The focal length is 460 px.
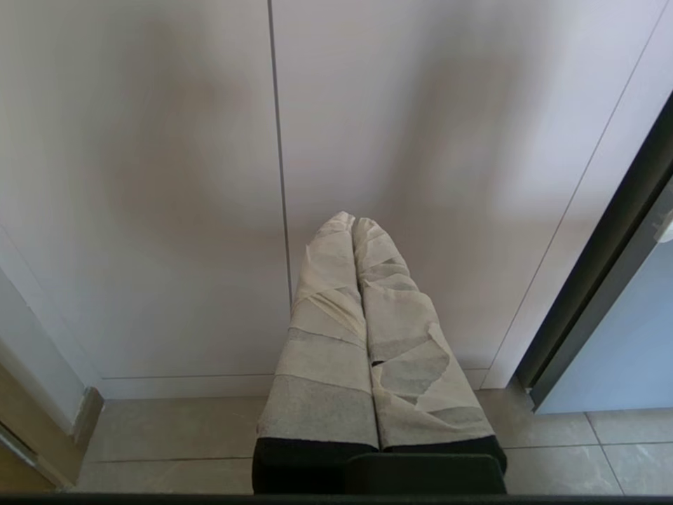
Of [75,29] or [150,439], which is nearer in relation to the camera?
[75,29]

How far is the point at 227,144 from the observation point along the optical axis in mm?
626

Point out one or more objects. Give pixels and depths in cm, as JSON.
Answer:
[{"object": "cabinet doors", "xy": [157, 176], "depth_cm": 64.9}]

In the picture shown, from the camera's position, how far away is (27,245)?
0.705 metres

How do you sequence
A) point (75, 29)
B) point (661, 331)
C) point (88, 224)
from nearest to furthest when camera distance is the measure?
point (75, 29) → point (88, 224) → point (661, 331)

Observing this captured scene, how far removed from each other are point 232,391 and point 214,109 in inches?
28.71

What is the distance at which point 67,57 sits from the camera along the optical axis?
52.1 cm

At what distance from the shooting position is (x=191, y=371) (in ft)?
3.313

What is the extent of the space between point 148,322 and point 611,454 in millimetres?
1050

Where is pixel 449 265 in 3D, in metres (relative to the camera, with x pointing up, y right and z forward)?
(-0.023, 0.199, 0.838)

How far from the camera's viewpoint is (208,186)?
0.671 meters

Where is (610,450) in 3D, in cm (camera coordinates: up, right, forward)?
(-44.8, 61.7, 106.1)

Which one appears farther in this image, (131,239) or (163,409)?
(163,409)

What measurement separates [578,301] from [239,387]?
2.475 ft

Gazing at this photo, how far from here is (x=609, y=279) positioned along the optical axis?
829 mm

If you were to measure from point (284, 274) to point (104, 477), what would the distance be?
0.614 meters

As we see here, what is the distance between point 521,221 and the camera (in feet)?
2.560

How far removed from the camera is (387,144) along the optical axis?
65.3cm
